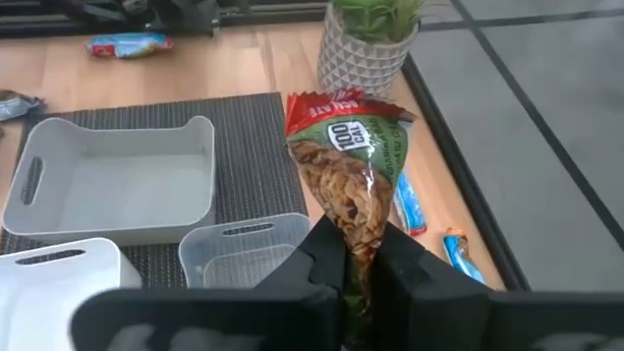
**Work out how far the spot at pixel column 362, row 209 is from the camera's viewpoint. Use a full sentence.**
From the viewpoint of this photo, the spot at pixel column 362, row 209 is 7.9 centimetres away.

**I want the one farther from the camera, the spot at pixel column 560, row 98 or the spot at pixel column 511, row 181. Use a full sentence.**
Of the spot at pixel column 560, row 98 and the spot at pixel column 511, row 181, the one with the larger depth is the spot at pixel column 560, row 98.

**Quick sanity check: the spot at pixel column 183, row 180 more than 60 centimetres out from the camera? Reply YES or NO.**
NO

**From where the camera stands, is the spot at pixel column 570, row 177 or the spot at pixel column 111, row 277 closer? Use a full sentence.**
The nearer to the camera, of the spot at pixel column 570, row 177 and the spot at pixel column 111, row 277, is the spot at pixel column 111, row 277.

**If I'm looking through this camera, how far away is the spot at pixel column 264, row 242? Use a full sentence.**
Along the camera's viewing axis, the spot at pixel column 264, row 242 is 39.6 centimetres out.

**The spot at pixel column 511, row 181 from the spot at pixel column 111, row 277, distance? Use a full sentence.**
The direct distance between the spot at pixel column 511, row 181 and the spot at pixel column 111, row 277 works out to 170.5 centimetres.

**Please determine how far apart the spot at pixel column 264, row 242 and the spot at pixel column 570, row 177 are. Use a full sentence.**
The Euclidean distance from the spot at pixel column 264, row 242 to the spot at pixel column 570, row 177 measures 184.7 centimetres.

